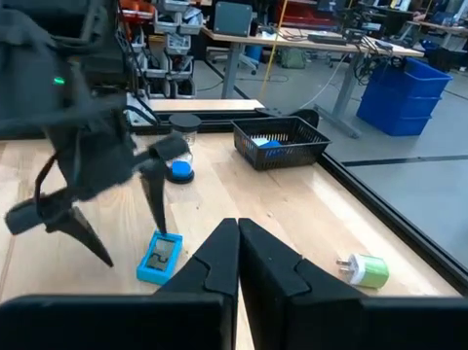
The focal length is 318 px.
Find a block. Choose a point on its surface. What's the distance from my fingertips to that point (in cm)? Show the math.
Where the fingertips would meet: at (235, 230), depth ≈ 10.9 cm
Block: at (160, 258), depth ≈ 34.7 cm
Ahead = object depth - fingertip depth = 34.7 - 10.9 = 23.8 cm
Right of the fingertips ≈ -5.9 cm
Down from the fingertips ≈ 7.1 cm
Distance = √(ahead² + right² + down²) = √(23.8² + (-5.9)² + 7.1²) = 25.5 cm
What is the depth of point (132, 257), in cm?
35.9
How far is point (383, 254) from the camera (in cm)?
41.2
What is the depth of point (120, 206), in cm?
42.8
